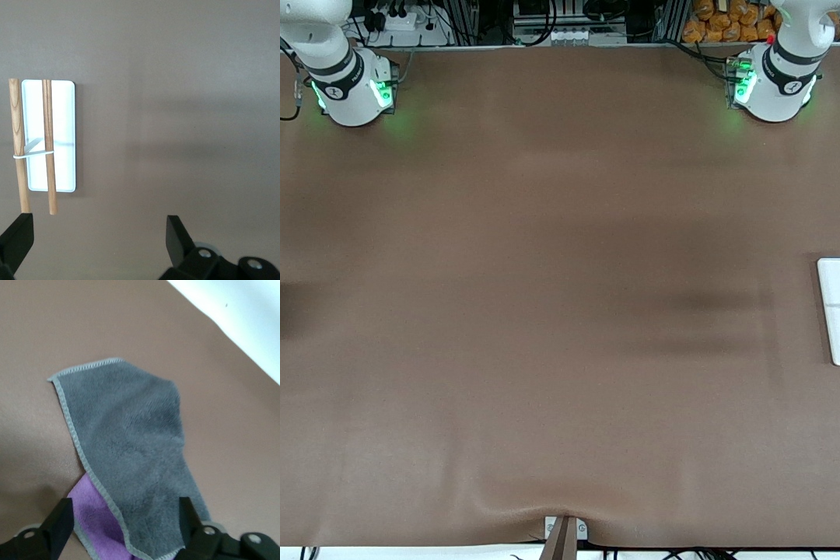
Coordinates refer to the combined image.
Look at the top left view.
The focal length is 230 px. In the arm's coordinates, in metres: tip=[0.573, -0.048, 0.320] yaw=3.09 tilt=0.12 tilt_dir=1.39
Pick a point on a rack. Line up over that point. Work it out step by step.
Rack: pixel (48, 136)
Going straight down, the gripper lands at: (111, 140)
Gap right in the image ≈ -0.102 m
Gap up in the image ≈ 0.029 m
Image right, in the arm's axes = (cos(yaw), sin(yaw)) = (cos(3.09), sin(3.09)) = (-0.999, 0.052)
Image up, in the arm's axes = (-sin(yaw), cos(yaw)) = (-0.052, -0.999)
Move = gap right * image right + gap up * image up = -0.102 * (-0.999, 0.052) + 0.029 * (-0.052, -0.999) = (0.100, -0.034) m
Target = tip + move = (0.573, -0.048) + (0.100, -0.034) = (0.673, -0.082) m
Length of the move = sqrt(0.100^2 + (-0.034)^2) = 0.106 m
Already lined up (within 0.02 m)? 0.106 >= 0.02, so no
